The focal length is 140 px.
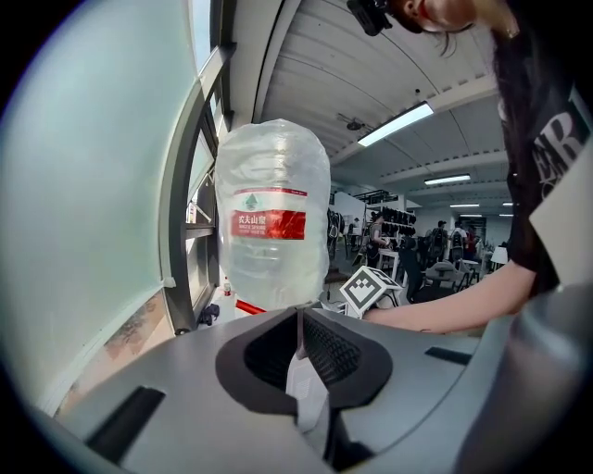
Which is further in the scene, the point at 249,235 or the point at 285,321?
the point at 249,235

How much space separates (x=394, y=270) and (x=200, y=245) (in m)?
3.253

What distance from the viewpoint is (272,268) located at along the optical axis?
0.272 meters

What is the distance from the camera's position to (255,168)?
25.4 cm

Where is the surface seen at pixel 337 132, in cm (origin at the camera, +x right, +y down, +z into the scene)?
(71.0, -191.4, 215.2)

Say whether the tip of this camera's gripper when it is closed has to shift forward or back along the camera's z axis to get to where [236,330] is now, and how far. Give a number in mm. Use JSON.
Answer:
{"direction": "back", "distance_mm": 42}

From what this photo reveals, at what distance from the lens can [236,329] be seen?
0.230 ft

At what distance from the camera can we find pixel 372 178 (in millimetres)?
3750

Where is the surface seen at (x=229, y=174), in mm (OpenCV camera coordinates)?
(-148, -136, 267)

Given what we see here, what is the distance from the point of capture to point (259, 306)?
0.982 ft

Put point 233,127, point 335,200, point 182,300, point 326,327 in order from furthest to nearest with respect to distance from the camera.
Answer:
point 335,200
point 233,127
point 182,300
point 326,327

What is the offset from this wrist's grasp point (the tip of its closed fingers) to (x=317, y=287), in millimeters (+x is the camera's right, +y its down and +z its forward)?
(40, 74, 237)

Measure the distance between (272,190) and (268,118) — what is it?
250.0 cm

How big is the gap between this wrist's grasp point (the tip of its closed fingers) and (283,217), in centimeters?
18.3

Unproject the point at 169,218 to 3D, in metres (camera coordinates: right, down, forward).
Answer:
(-0.624, -0.096, 0.532)

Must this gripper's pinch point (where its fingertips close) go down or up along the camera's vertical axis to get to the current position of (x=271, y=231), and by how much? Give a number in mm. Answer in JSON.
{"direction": "up", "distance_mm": 65}

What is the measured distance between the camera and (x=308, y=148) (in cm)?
27.1

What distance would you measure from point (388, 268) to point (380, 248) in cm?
75.2

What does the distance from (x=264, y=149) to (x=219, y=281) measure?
1.666m

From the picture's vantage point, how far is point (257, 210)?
263 mm

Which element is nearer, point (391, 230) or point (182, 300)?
point (182, 300)

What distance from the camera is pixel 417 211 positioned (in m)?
4.257

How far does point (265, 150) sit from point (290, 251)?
0.683 feet

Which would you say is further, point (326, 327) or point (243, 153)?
point (243, 153)

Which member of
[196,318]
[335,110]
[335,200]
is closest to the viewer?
[196,318]

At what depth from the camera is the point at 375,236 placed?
9.694ft

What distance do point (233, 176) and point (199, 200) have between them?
1477 millimetres
